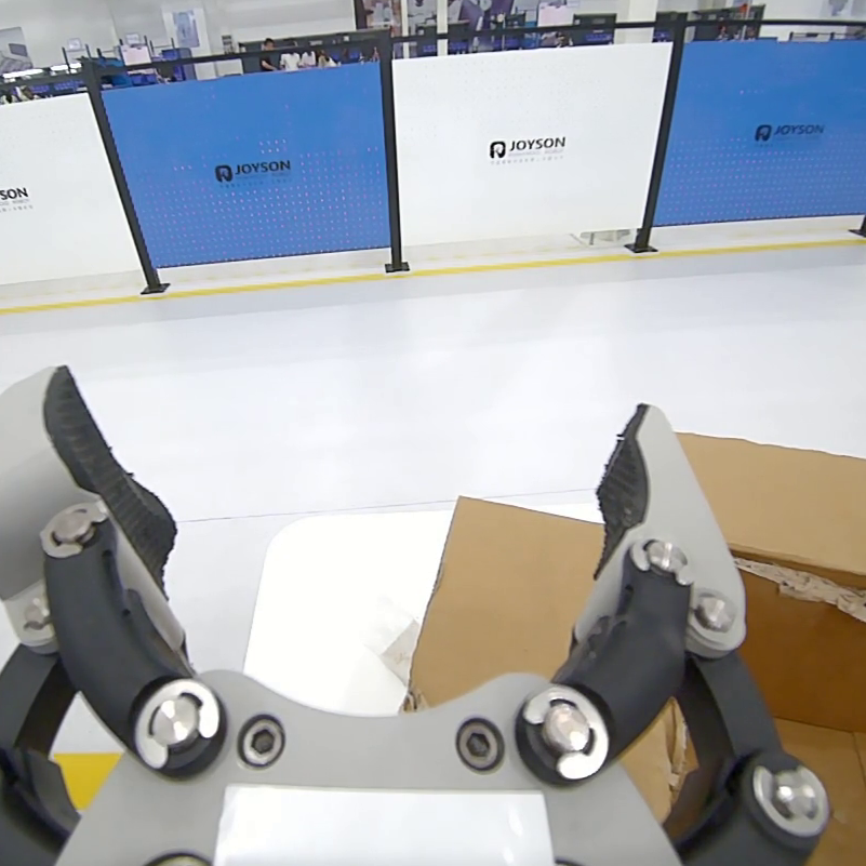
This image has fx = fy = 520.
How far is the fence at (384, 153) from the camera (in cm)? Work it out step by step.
Real size: about 112.4 cm
Edges: (375, 36), (393, 270)
Size in the image = sqrt((393 - 375)^2 + (270 - 36)^2) = 235 px
Depth = focal length * real size / size in the image = 520 * 112.4 / 235 = 248.7 cm
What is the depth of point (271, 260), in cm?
298.9
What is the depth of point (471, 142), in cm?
260.2
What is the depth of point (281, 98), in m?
2.482
